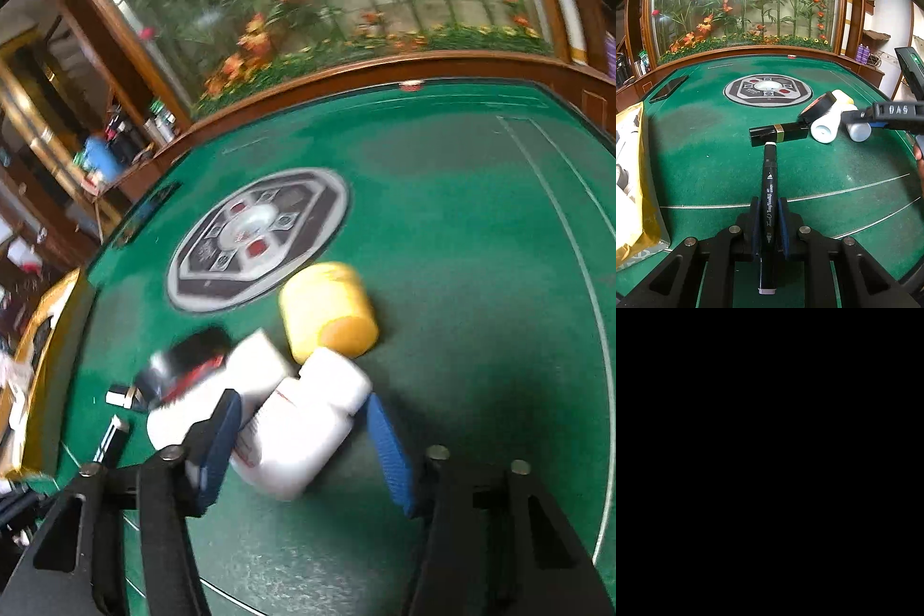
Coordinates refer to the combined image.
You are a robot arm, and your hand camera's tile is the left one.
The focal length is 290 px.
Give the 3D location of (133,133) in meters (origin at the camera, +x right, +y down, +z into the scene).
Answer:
(-1.044, -1.067, 1.292)

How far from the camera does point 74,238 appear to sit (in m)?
2.629

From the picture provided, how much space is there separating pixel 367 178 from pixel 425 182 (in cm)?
5.4

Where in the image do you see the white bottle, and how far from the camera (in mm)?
(302, 426), 102 mm

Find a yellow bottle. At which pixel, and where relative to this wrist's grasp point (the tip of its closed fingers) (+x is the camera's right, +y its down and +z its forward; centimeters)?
(330, 311), offset (1.0, -4.0, -0.6)

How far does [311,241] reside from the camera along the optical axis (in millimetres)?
211

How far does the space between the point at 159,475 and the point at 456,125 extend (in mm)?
376

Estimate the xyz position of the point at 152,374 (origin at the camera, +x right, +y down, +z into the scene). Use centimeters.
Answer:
(-7.2, 3.0, 11.9)

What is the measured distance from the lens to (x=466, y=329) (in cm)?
12.9

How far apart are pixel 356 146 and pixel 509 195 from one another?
18.2 cm

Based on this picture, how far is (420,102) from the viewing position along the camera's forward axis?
1.064 ft

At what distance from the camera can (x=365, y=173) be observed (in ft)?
0.799

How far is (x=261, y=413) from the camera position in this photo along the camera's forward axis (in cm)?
10.9

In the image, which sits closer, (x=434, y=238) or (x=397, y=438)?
(x=397, y=438)

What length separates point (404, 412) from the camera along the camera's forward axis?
118 millimetres

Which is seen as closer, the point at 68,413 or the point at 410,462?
the point at 410,462

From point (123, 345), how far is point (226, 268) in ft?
0.420

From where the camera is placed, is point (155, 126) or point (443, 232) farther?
point (155, 126)

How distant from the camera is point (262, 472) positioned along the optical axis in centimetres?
9.6
